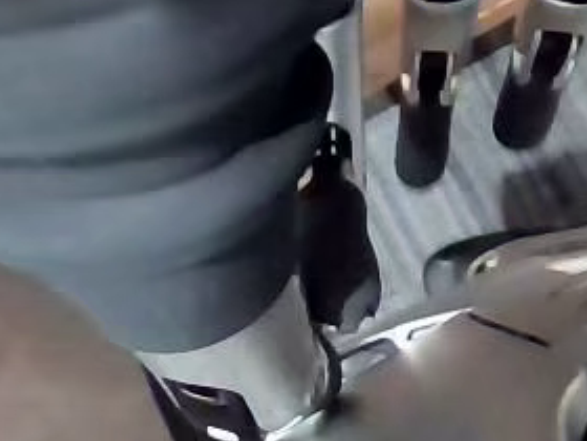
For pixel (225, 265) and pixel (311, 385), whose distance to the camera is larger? pixel (311, 385)
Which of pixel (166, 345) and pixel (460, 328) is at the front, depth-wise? pixel (166, 345)
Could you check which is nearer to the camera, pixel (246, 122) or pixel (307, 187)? pixel (246, 122)
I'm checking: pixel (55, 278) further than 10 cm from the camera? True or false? false
